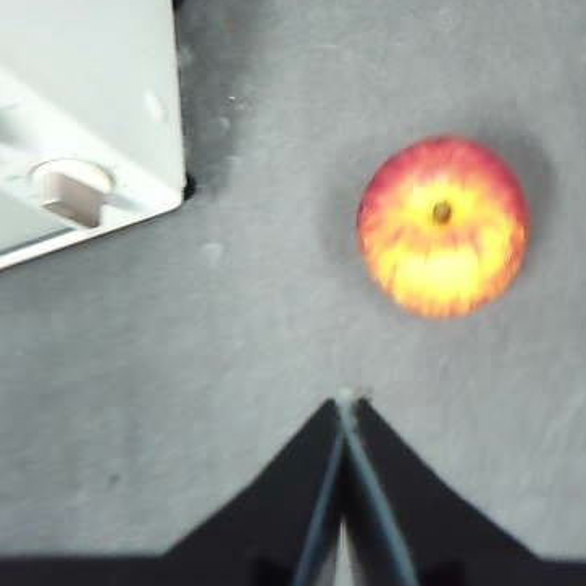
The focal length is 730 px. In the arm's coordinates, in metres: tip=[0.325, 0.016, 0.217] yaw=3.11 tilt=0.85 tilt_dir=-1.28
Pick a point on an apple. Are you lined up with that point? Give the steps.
Apple: pixel (444, 226)
Where the gripper would land if lowered vertically: (504, 523)
Gap right in the picture ≈ -0.005 m
Gap up in the picture ≈ 0.108 m
Picture right, in the arm's axes = (cos(yaw), sin(yaw)) = (cos(3.11), sin(3.11)) = (-1.000, 0.032)
Picture up, in the arm's axes = (-sin(yaw), cos(yaw)) = (-0.032, -1.000)
Move = gap right * picture right + gap up * picture up = -0.005 * (-1.000, 0.032) + 0.108 * (-0.032, -1.000) = (0.002, -0.108) m
New position = tip + move = (0.325, 0.016) + (0.002, -0.108) = (0.327, -0.092) m
Distance to move = sqrt(0.002^2 + (-0.108)^2) = 0.108 m
Lined up (within 0.02 m)? 0.108 >= 0.02, so no
